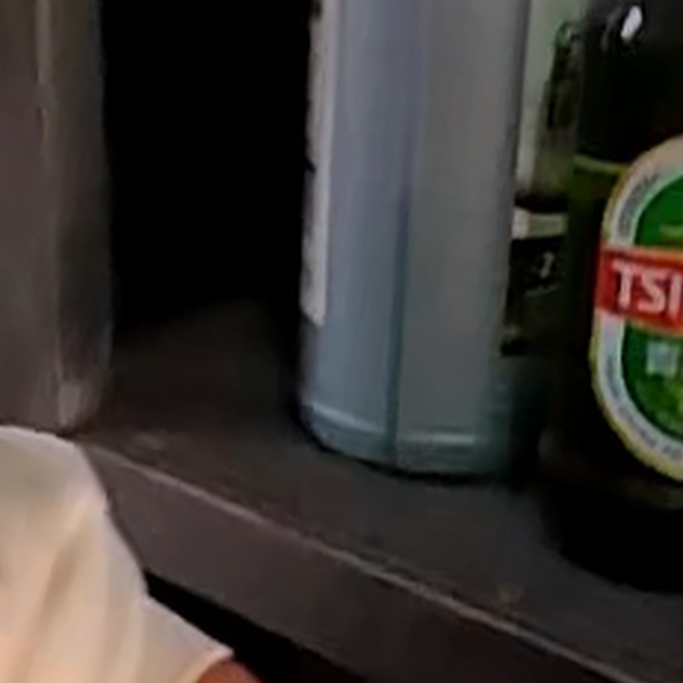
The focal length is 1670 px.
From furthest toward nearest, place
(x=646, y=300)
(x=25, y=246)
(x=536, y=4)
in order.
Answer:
1. (x=25, y=246)
2. (x=536, y=4)
3. (x=646, y=300)

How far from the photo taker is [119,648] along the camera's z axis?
37.9 cm

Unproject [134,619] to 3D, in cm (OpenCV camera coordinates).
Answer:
(-4.7, 6.3, 38.4)

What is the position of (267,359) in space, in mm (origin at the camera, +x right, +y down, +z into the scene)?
(-26, 6, 598)

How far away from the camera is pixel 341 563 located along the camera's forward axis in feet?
1.582

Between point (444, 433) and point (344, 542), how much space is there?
51 millimetres

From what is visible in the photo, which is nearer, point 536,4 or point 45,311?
point 536,4

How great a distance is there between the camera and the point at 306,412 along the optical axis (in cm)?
53.6

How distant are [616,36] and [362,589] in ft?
0.560

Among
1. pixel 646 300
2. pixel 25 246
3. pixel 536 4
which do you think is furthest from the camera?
pixel 25 246

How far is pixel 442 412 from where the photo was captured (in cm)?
51.9

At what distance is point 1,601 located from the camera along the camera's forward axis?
1.109 feet

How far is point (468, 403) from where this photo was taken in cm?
51.4

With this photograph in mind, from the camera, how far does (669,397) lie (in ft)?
1.453

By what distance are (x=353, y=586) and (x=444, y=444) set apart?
60 mm

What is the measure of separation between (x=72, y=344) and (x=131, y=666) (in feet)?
0.715

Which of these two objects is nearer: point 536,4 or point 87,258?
point 536,4

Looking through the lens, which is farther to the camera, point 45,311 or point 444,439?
point 45,311

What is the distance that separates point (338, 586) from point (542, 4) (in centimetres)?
17.9

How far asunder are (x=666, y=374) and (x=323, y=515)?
12.0 cm

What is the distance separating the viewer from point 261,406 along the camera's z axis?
57.1 cm

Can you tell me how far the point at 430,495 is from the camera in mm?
519

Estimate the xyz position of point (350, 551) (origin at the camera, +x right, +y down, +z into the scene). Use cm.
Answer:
(0.3, 6.1, 48.5)
